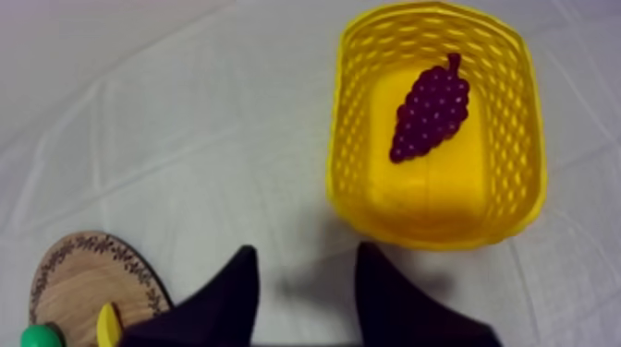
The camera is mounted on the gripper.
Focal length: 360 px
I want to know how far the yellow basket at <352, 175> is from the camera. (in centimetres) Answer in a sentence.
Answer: The depth of the yellow basket at <352, 175> is 32.1 centimetres.
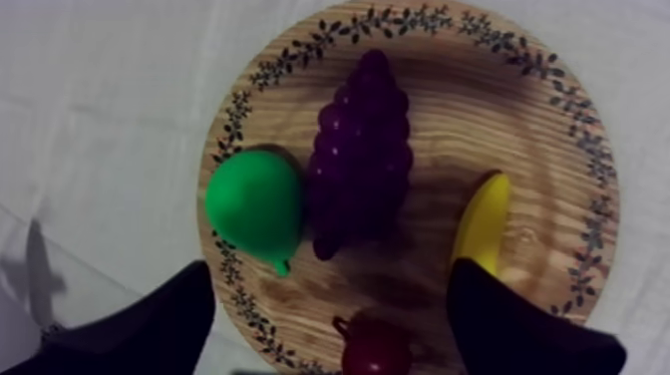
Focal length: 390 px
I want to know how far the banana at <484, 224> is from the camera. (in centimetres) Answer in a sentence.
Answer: The depth of the banana at <484, 224> is 21.9 centimetres.
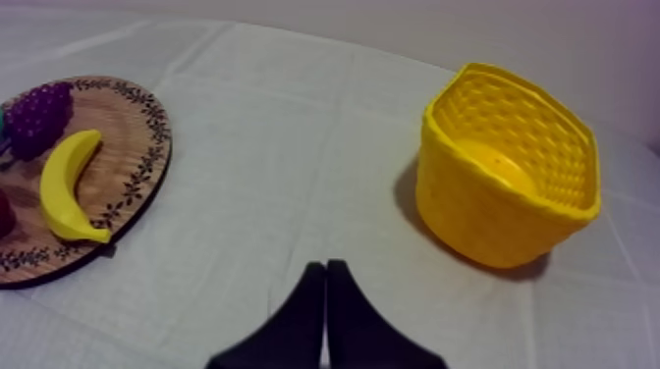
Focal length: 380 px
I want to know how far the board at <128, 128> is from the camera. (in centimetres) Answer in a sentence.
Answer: The depth of the board at <128, 128> is 36.5 centimetres.
